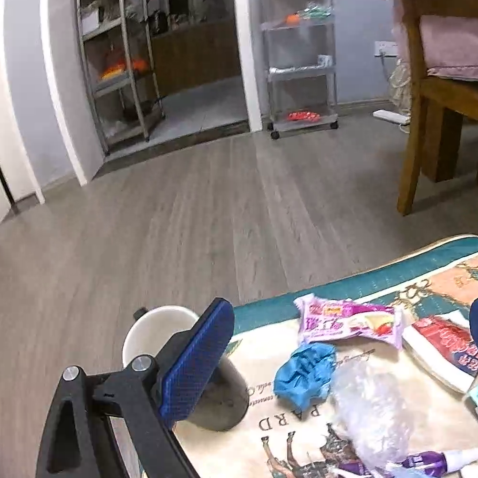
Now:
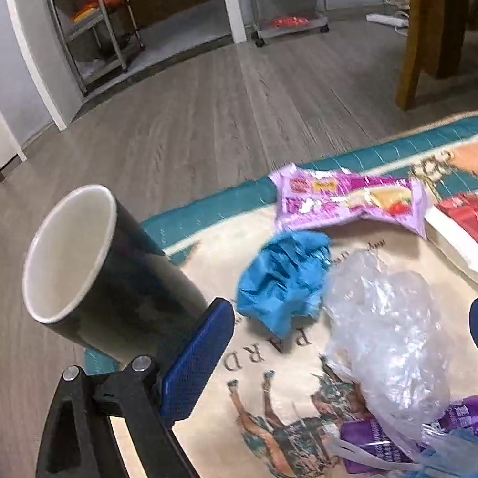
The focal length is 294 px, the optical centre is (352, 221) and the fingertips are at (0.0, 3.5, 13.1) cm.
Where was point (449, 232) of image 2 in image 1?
[418, 345]
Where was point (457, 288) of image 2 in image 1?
[423, 382]
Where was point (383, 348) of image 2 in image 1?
[367, 419]
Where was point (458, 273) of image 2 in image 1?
[424, 372]
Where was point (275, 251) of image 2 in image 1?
[300, 357]
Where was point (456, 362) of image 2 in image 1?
[417, 430]
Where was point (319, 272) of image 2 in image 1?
[329, 370]
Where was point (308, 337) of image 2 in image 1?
[319, 411]
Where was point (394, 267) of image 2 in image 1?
[378, 368]
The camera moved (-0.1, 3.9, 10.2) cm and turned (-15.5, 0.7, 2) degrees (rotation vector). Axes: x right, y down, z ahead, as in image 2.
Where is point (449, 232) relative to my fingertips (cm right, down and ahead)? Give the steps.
Same point in image 1: (418, 345)
Lens distortion: too large to triangulate
Depth by eye: about 20.7 cm
Right of the camera: about 7.1 cm
Down from the camera: about 0.8 cm
From the fingertips = (right, down, depth) - fingertips = (7.1, 0.8, 20.7) - (0.0, 3.5, 13.1) = (7.1, -2.7, 7.6) cm
Would closing now pinch that exact spot? no
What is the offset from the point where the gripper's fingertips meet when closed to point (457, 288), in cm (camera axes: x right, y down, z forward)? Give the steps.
Same point in image 1: (423, 382)
Lens distortion: too large to triangulate
Depth by eye: about 19.9 cm
Right of the camera: about 7.6 cm
Down from the camera: about 4.8 cm
From the fingertips = (right, down, depth) - fingertips = (7.6, 4.8, 19.9) - (0.0, 3.5, 13.1) = (7.6, 1.3, 6.8) cm
Would closing now pinch that exact spot? no
